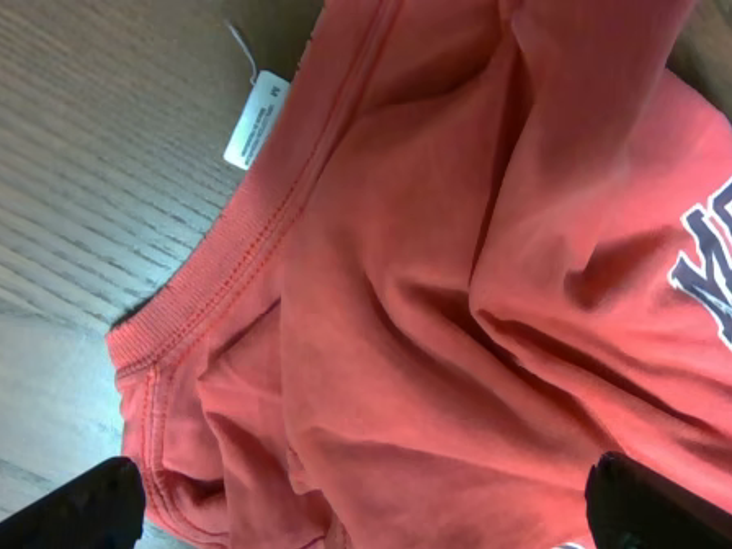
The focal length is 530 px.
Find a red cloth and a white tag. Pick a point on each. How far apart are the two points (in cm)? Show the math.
Red cloth: at (510, 283), depth ≈ 17.9 cm
White tag: at (267, 98), depth ≈ 17.5 cm
Difference in the image plane ≈ 10.1 cm
Depth difference = 17.9 - 17.5 = 0.4 cm
Distance = √(difference in the image plane² + depth difference²) = √(10.1² + 0.4²) = 10.1 cm
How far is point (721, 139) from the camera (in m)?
0.181
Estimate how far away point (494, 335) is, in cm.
18.6
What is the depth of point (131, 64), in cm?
16.7
